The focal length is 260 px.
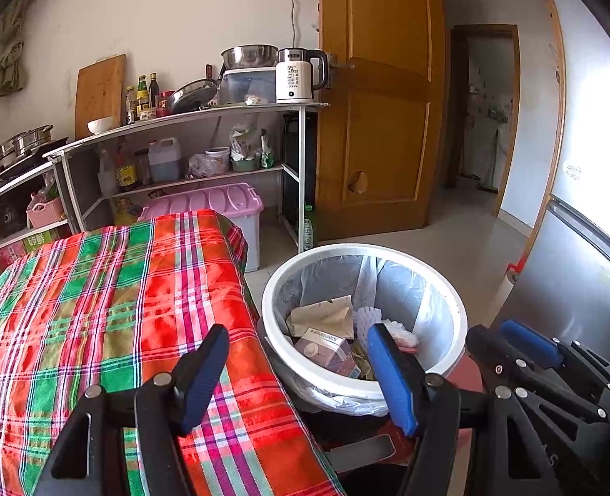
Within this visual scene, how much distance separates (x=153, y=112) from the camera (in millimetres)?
925

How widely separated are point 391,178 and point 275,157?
0.65 meters

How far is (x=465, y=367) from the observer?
0.52 m

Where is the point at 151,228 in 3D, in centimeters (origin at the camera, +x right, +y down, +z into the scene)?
(-28.2, -3.9, 41.0)

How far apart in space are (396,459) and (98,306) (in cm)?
51.1

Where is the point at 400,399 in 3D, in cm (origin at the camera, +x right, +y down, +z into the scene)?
(3.3, 5.1, 7.1)

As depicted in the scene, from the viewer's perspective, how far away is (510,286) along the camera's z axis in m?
0.72

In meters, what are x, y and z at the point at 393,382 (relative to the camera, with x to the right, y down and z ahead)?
(0.033, 0.048, 0.079)

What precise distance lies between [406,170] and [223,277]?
4.324 feet

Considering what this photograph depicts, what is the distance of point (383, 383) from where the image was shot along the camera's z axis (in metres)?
0.09

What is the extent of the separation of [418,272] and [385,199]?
1124mm

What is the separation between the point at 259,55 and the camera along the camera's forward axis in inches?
35.32

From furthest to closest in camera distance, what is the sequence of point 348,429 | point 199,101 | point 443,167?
point 443,167
point 199,101
point 348,429

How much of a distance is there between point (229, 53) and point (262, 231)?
0.98 m

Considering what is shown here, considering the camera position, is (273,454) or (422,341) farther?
(422,341)

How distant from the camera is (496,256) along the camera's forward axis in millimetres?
1359

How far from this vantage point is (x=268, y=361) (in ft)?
0.71

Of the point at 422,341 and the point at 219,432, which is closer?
the point at 219,432

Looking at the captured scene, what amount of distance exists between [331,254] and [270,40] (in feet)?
4.39

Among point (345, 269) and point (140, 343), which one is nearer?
point (140, 343)

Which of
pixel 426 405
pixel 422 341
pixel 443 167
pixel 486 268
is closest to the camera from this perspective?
pixel 426 405

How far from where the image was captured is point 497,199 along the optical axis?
192.0 cm

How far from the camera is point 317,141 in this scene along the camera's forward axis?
1.13 meters
